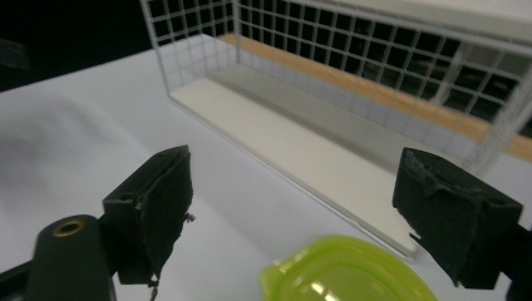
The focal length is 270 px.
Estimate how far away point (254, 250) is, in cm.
25.2
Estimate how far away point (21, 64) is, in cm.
27.4
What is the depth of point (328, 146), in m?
0.339
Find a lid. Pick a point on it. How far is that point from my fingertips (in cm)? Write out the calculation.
Where the fingertips would meet: pixel (287, 166), depth ≈ 11.2 cm
Lid: pixel (345, 269), depth ≈ 23.0 cm
Ahead = object depth - fingertip depth = 23.0 - 11.2 = 11.8 cm
Right of the fingertips ≈ 5.9 cm
Down from the fingertips ≈ 9.4 cm
Distance = √(ahead² + right² + down²) = √(11.8² + 5.9² + 9.4²) = 16.2 cm
